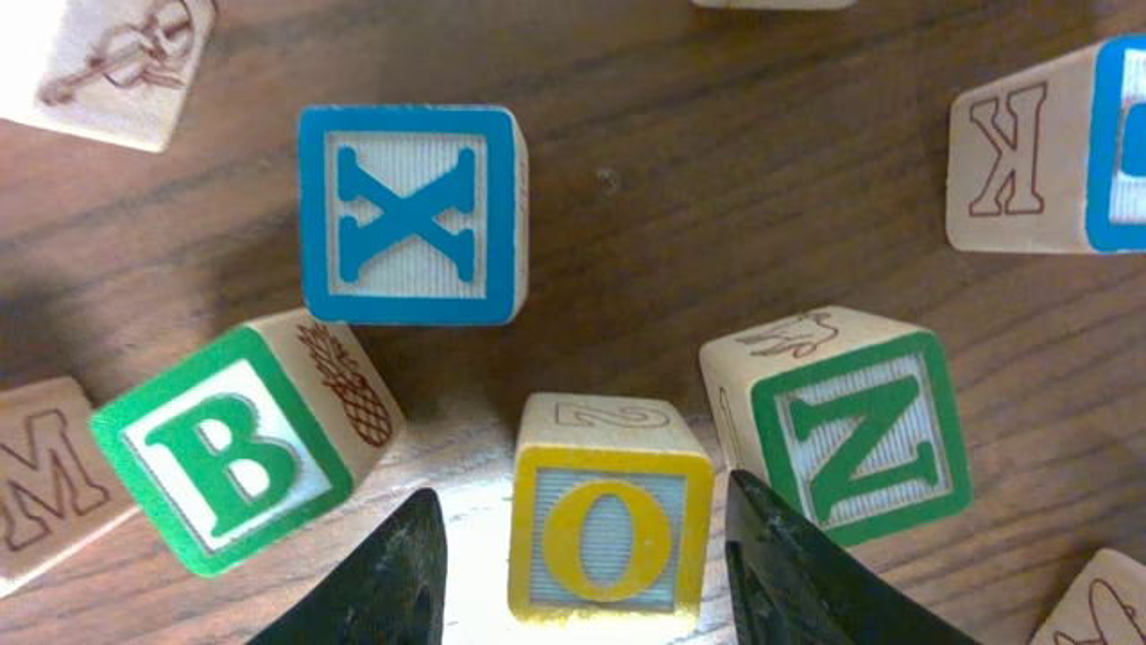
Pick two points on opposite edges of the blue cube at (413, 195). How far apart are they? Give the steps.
Actual size ≈ 3.0 cm
Edge pixels: (413, 106), (413, 325)
Size in the image = 325 - 106 = 219 px
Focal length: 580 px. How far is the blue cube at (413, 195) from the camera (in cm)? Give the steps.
Distance = focal length × actual size / size in the image = 580 × 3.0 / 219 = 7.9 cm
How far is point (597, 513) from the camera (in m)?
0.087
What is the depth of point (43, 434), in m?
0.103
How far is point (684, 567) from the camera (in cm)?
8.8
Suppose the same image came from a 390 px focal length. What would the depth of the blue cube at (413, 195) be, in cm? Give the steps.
Distance = focal length × actual size / size in the image = 390 × 3.0 / 219 = 5.3 cm
